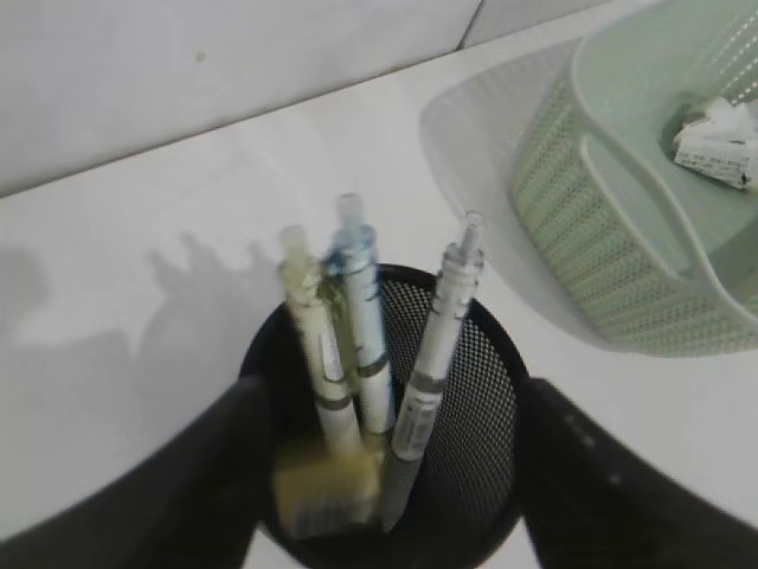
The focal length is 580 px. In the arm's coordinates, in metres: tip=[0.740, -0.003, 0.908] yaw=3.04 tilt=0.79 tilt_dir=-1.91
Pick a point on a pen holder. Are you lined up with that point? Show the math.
Pen holder: pixel (462, 512)
Where the gripper would land if lowered vertically: (348, 454)
Error right in the picture ~ 0.033 m
Error up in the picture ~ -0.014 m
Picture right, in the arm's axes = (cos(yaw), sin(yaw)) = (cos(3.04), sin(3.04)) = (-0.995, 0.101)
Picture up, in the arm's axes = (-sin(yaw), cos(yaw)) = (-0.101, -0.995)
Move = error right * picture right + error up * picture up = 0.033 * (-0.995, 0.101) + (-0.014) * (-0.101, -0.995) = (-0.031, 0.017) m
Target = tip + move = (0.740, -0.003) + (-0.031, 0.017) = (0.709, 0.014) m
Length of the move = sqrt((-0.031)**2 + 0.017**2) = 0.035 m
Lined up (within 0.02 m)? 0.035 >= 0.02, so no
